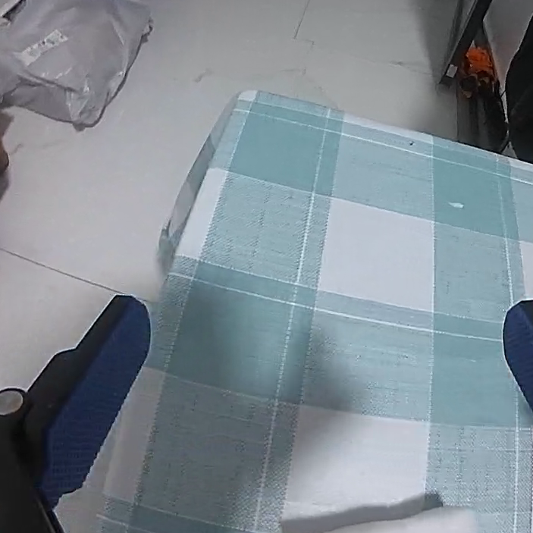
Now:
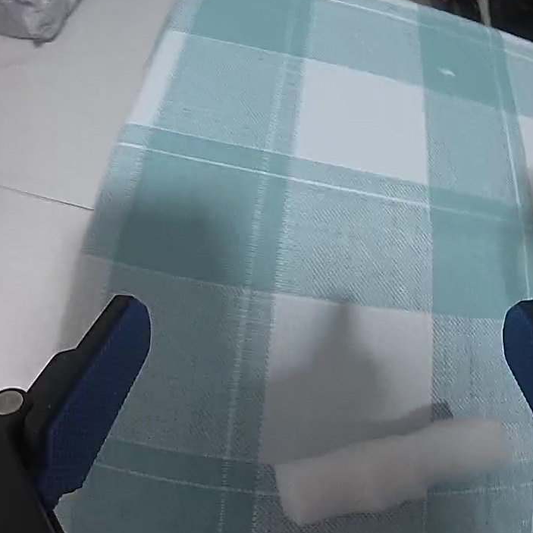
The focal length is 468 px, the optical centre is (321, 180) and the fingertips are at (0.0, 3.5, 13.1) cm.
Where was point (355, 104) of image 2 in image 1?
[372, 240]
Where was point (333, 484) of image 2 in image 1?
out of view
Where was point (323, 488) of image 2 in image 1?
out of view
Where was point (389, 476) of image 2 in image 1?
out of view
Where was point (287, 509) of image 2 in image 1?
out of view
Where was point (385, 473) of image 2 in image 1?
out of view
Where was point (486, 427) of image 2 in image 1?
[471, 515]
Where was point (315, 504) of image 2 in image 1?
out of view
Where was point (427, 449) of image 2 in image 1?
[419, 531]
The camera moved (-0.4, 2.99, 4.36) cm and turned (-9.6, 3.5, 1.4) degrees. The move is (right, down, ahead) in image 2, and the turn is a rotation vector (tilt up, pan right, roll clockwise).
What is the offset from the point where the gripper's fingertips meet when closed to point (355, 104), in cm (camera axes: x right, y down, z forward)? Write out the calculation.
In image 1: (372, 240)
Lens distortion: small
With the camera's turn undone = (372, 240) rotated by (9.6, -3.5, -1.4) degrees = (343, 160)
Shift in y = 160 - 104 = 56 px
Pixels from centre = 160 - 180 = -20 px
Depth = (focal length * move down - pixels from centre * move ahead) / shift = (468 * 2.99 - (-20) * 4.36) / 56 = (1399.32 - (-87.2)) / 56 = 1486.52 / 56 = 26.5 cm
Right of the camera = (x - centre x) * depth / focal length = (355 - 321) * 26.5 / 468 = 1.9 cm
Down from the camera = (y - centre y) * depth / focal length = (104 - 180) * 26.5 / 468 = -4.3 cm
From the fingertips = (right, down, depth) - fingertips = (1.9, -4.3, 26.5) - (0.0, 3.5, 13.1) = (1.9, -7.8, 13.4) cm
If I closed now, would that point be between the fingertips? no
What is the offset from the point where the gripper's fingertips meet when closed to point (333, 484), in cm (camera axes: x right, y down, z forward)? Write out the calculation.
In image 1: out of view, so can't triangulate
Depth ~ 13.5 cm
Right of the camera ~ 0.4 cm
Down from the camera ~ 10.4 cm
From the fingertips = (right, down, depth) - fingertips = (0.4, 10.4, 13.5) - (0.0, 3.5, 13.1) = (0.4, 6.9, 0.4) cm
If I closed now, would that point be between the fingertips? no
